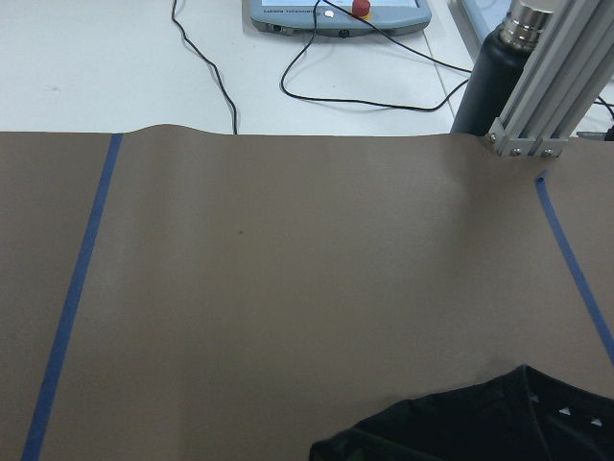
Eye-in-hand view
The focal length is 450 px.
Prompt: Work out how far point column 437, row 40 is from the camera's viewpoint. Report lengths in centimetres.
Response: Depth: 74.9 cm.

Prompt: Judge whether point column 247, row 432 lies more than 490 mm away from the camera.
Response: no

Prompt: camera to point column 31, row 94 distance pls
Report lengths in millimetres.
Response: About 604 mm from the camera.

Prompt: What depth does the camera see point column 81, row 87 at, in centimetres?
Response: The depth is 62.0 cm.

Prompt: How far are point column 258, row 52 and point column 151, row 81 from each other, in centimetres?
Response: About 17.1 cm, straight-line.

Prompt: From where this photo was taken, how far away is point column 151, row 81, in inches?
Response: 25.2 in.

